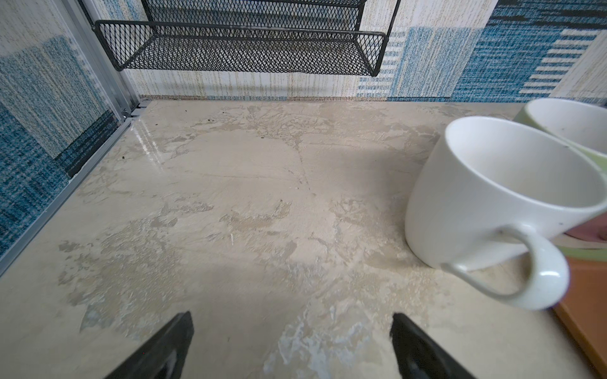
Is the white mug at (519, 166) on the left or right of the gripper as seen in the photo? Right, no doubt.
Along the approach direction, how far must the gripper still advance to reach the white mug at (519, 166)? That'd be 3.3in.
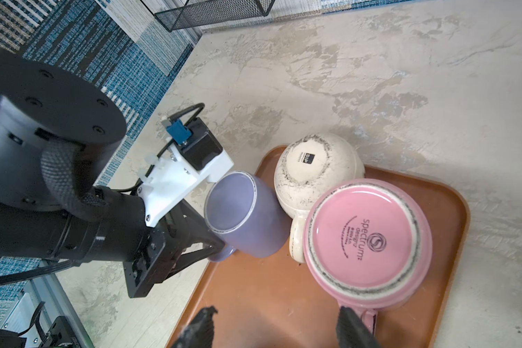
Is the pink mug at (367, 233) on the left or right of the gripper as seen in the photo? Right, no doubt.
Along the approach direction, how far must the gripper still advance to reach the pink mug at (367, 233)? That'd be 2.8in.
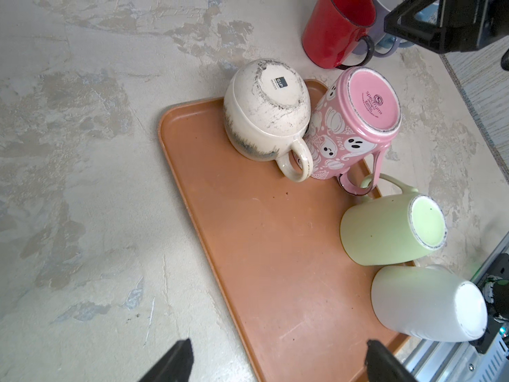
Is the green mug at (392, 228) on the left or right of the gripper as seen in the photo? Right, no doubt.
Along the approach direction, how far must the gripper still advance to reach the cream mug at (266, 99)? That'd be 7.2in.
